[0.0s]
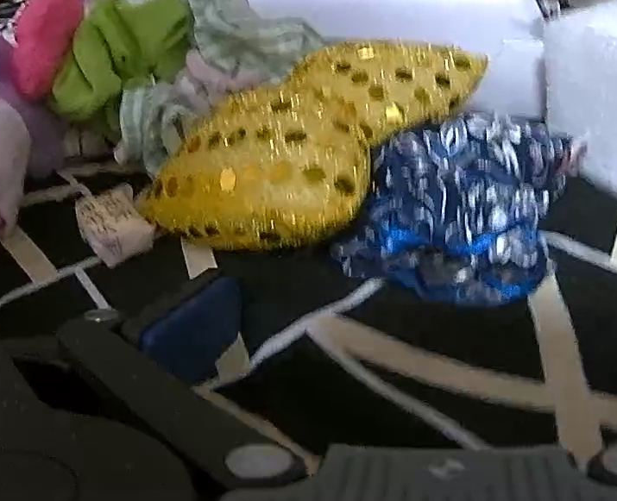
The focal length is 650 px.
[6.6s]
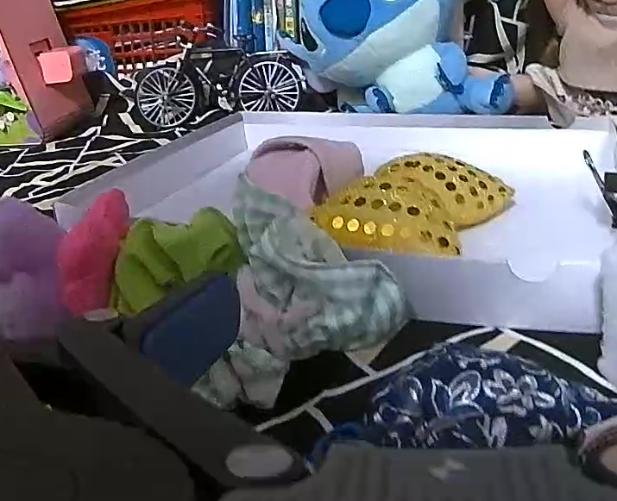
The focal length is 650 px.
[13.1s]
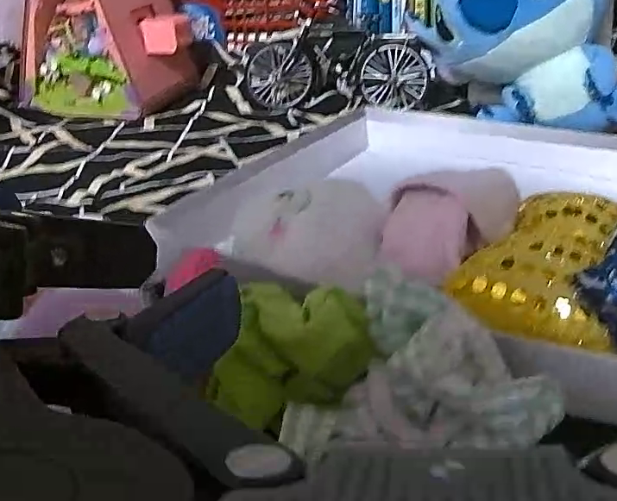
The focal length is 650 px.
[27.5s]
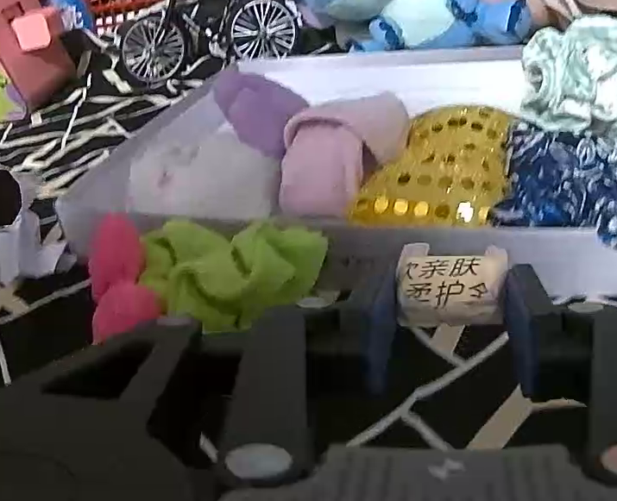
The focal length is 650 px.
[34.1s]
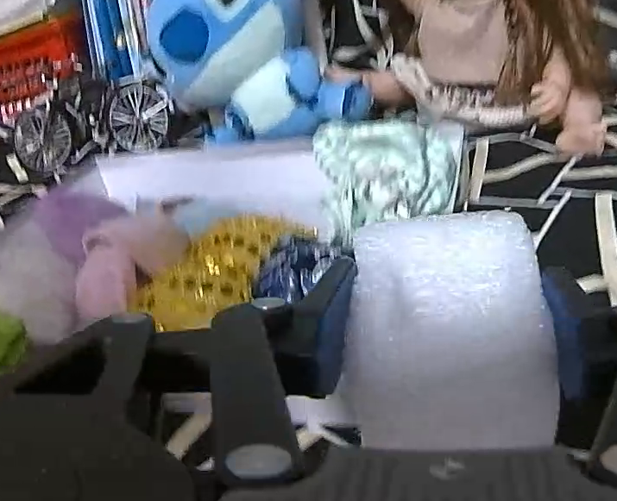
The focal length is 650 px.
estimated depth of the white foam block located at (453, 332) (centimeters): 12.3
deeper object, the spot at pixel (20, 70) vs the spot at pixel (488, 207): spot at pixel (20, 70)
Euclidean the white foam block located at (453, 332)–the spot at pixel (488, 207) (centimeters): 27.2
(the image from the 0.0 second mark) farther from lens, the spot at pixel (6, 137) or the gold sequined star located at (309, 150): spot at pixel (6, 137)
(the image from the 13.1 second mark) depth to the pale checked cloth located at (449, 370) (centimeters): 18.1
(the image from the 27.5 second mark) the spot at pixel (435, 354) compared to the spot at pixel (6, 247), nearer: spot at pixel (435, 354)
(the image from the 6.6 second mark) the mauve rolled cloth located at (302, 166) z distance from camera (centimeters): 35.1
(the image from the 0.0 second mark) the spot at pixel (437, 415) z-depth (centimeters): 14.5
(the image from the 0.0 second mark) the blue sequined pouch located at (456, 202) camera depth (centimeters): 17.4
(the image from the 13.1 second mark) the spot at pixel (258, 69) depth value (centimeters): 62.4
